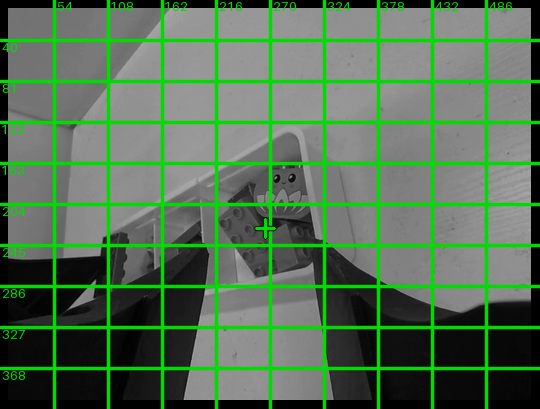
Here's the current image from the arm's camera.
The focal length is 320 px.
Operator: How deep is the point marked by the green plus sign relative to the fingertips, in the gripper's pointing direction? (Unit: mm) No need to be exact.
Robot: About 69 millimeters
